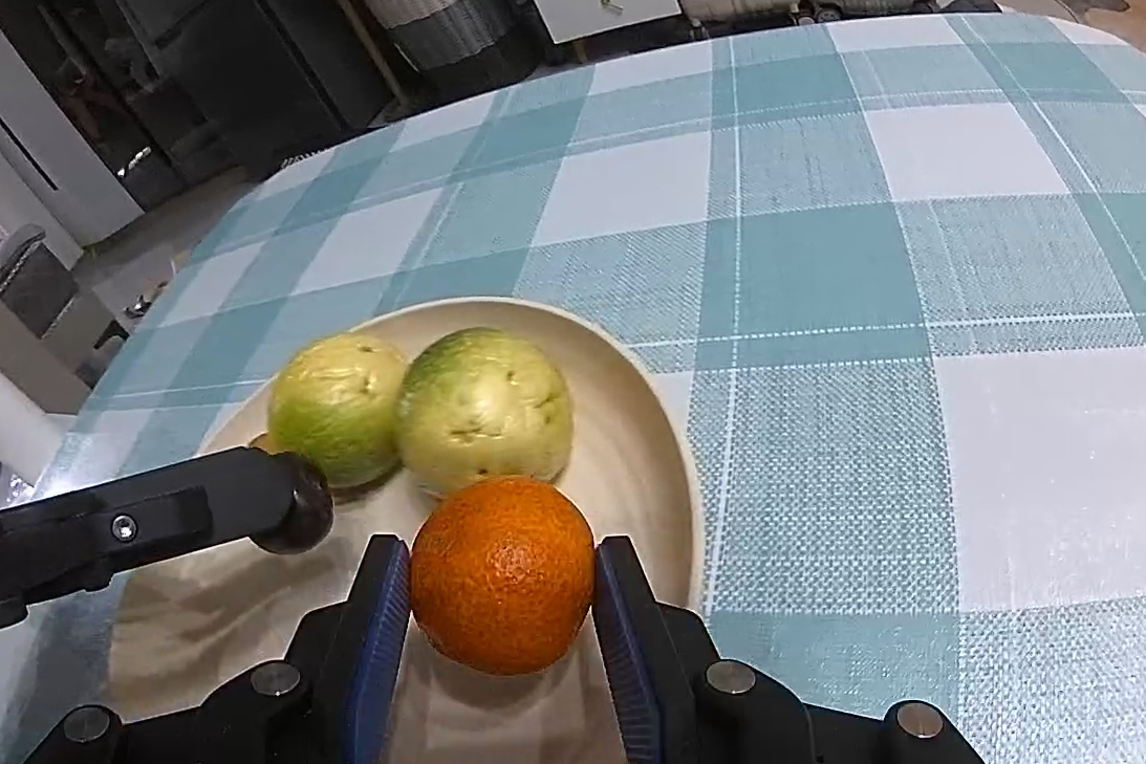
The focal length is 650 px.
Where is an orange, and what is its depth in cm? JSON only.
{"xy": [500, 562], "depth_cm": 11.2}
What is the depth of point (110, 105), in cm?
206.0
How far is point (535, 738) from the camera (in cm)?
13.7
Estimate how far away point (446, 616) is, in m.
0.115
